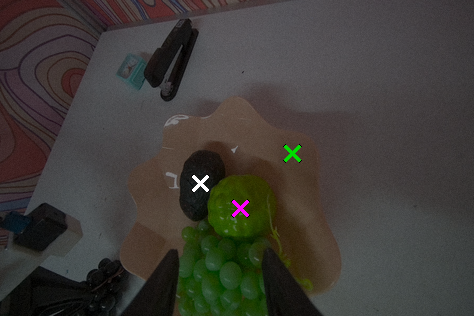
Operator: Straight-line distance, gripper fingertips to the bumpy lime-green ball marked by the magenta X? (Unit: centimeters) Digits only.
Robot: 7.4
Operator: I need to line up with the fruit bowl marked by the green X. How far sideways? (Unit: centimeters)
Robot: 7.6 right
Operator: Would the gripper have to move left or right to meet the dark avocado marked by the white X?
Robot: left
